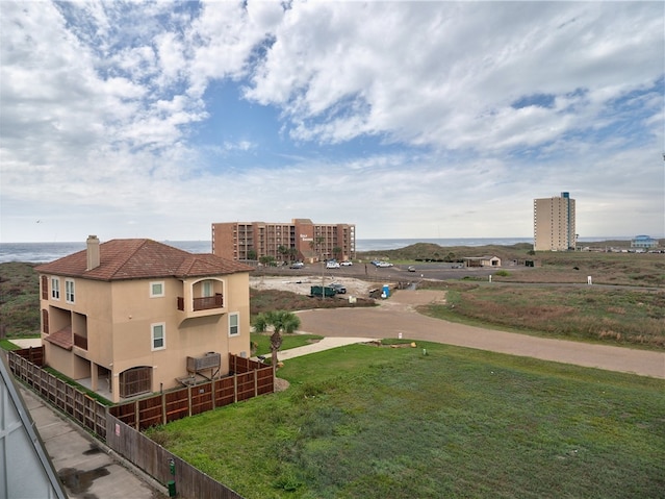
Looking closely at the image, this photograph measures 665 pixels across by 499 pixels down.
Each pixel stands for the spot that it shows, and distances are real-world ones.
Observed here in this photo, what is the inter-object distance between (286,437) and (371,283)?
54.2 m

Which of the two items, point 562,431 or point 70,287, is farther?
point 70,287

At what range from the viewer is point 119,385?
19.7 meters

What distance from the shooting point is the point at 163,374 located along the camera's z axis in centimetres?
2102

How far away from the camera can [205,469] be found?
43.8 ft

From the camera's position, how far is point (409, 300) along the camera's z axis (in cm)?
5426

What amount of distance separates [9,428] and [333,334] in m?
31.4

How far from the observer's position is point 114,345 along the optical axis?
19298mm

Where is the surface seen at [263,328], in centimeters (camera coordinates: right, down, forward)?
(-604, 700, 3652)

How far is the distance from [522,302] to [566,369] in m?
22.1

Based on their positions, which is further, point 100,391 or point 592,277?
point 592,277

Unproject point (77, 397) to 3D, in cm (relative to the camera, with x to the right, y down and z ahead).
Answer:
(-1097, 638, 1784)

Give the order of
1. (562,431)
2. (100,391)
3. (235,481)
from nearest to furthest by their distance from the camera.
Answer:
1. (235,481)
2. (562,431)
3. (100,391)

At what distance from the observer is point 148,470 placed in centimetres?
1337

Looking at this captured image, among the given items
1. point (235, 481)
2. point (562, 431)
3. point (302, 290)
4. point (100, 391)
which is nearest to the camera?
point (235, 481)

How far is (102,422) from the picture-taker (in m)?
16.0

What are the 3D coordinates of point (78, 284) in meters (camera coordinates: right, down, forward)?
(-13.45, 1.89, 21.97)

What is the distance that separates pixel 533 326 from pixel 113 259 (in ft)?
114

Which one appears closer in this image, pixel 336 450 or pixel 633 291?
pixel 336 450

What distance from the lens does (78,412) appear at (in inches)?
699

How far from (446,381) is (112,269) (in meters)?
18.1

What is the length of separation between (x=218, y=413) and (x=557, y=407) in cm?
1521

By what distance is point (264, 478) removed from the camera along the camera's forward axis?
12914mm
